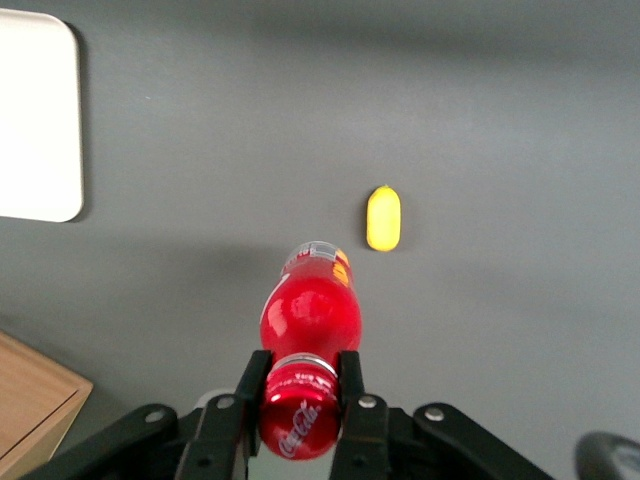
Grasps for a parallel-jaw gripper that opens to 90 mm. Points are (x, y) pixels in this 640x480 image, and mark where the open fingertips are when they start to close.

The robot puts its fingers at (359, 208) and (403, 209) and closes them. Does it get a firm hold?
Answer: Yes

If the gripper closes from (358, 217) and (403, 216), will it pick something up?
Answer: Yes

